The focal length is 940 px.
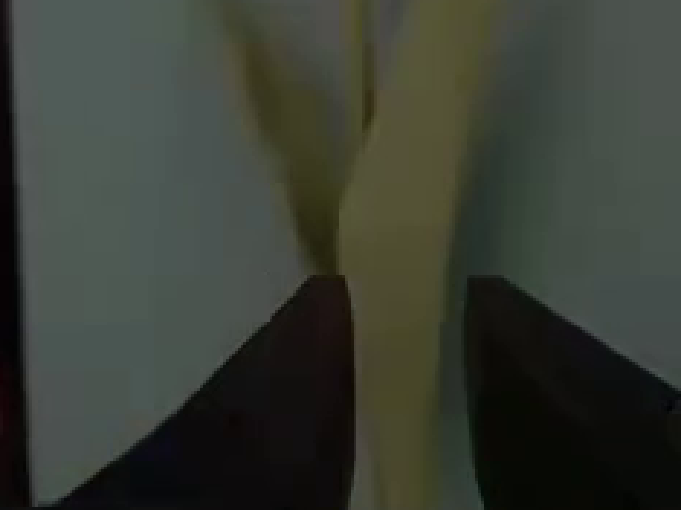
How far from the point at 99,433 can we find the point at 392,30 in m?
0.093

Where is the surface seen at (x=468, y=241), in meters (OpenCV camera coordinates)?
(0.021, -0.002, 0.155)

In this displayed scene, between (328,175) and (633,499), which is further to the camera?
(328,175)

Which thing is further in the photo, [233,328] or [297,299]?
[233,328]

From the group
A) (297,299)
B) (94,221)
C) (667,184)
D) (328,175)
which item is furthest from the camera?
(94,221)

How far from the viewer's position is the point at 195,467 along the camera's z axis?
2.51 inches

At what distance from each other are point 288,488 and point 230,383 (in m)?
0.018

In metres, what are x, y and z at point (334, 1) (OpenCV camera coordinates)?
(-0.001, -0.047, 0.169)

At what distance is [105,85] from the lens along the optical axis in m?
0.193

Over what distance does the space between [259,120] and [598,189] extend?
6.3cm

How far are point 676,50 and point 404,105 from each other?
0.043 meters

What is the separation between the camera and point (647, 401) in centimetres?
7.4

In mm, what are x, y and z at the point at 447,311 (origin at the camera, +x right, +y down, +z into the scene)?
(17, 9, 153)

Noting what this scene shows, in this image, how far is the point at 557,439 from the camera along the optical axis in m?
0.073

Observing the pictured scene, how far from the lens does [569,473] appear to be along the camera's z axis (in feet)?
0.233

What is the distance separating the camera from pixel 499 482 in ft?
0.293

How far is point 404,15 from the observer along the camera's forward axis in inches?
6.41

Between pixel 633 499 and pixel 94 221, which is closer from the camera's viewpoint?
pixel 633 499

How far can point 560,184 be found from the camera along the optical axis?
0.148 meters

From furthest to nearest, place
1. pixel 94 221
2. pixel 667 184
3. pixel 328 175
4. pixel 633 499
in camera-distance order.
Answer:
pixel 94 221 → pixel 328 175 → pixel 667 184 → pixel 633 499

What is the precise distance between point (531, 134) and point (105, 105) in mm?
90

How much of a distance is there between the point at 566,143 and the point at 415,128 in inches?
0.94

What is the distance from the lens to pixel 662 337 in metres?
0.140
